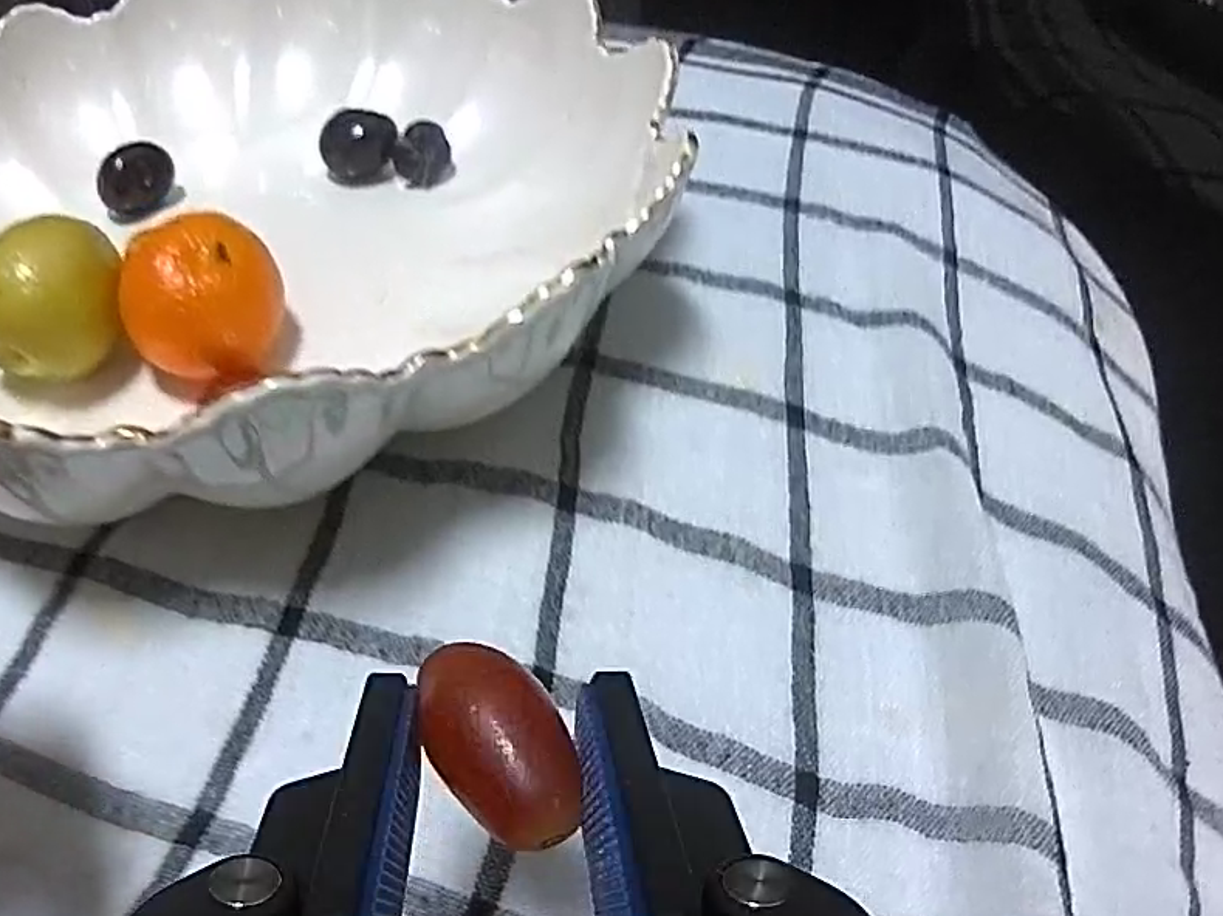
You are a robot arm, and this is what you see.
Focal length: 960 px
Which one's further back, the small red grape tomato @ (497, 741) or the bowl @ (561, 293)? bowl
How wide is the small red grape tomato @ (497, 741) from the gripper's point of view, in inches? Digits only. 0.7
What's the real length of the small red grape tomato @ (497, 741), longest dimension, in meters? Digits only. 0.030
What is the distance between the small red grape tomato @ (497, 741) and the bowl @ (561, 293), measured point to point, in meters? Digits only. 0.097
